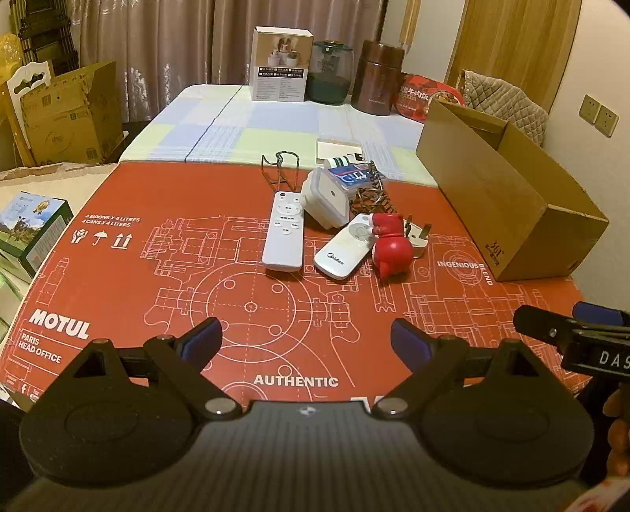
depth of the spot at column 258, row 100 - 646 millimetres
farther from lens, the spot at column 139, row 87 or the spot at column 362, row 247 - the spot at column 139, row 87
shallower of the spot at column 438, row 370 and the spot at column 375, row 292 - the spot at column 438, row 370
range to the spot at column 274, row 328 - 256 millimetres
